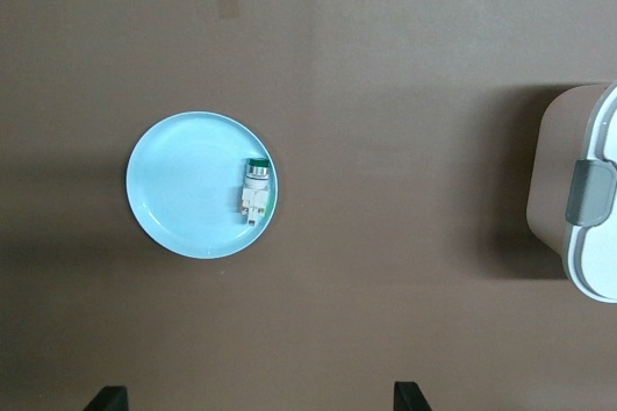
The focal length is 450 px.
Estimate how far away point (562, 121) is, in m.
0.49
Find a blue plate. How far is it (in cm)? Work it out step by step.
Pixel: (188, 161)
Edge pixels: (127, 185), (277, 185)
Apparent span = 277 - 127 = 150 px
Physical span ≈ 18.5 cm
Depth = focal length * physical span / apparent span = 450 * 18.5 / 150 = 55.5 cm
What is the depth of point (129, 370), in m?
0.65
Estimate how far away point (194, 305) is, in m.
0.62
